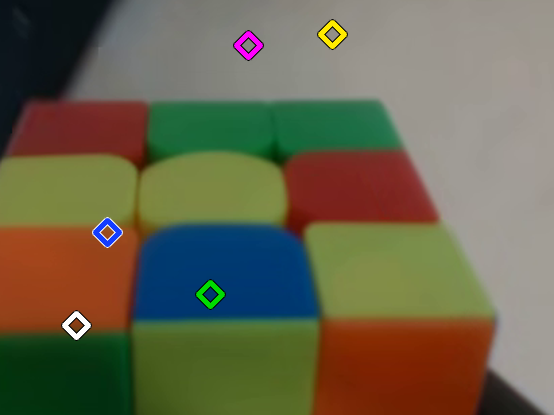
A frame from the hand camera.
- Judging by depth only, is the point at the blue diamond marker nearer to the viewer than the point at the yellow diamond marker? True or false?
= True.
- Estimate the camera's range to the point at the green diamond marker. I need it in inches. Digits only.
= 3.3
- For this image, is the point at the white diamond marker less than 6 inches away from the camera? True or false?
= True.
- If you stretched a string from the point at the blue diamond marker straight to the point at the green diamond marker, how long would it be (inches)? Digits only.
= 0.6
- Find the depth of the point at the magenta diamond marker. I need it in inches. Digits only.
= 12.5
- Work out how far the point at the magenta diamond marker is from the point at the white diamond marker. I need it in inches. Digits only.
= 9.7
